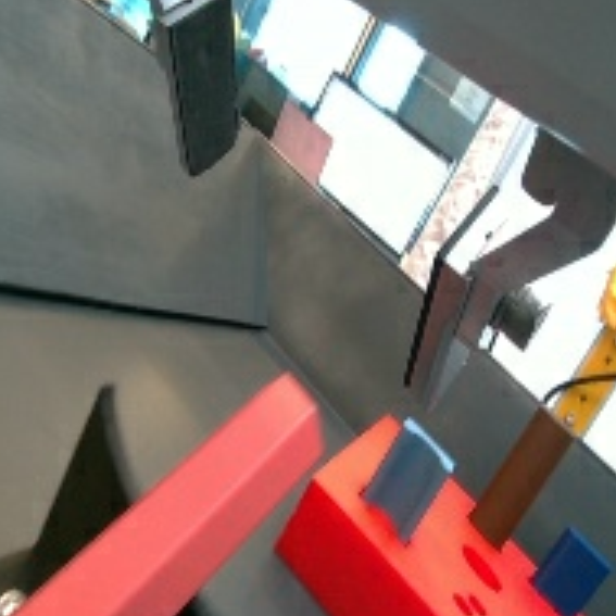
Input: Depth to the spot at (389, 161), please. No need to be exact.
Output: ~95 inches
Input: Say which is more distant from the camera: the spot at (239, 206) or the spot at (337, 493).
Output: the spot at (239, 206)
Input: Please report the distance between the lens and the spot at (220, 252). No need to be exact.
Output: ~23 inches
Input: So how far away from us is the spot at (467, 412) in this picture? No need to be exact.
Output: ~22 inches
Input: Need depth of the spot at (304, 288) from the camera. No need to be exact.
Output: ~25 inches
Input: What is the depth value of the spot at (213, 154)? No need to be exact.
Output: ~7 inches
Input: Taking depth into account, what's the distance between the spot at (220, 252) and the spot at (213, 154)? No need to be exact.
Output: ~16 inches
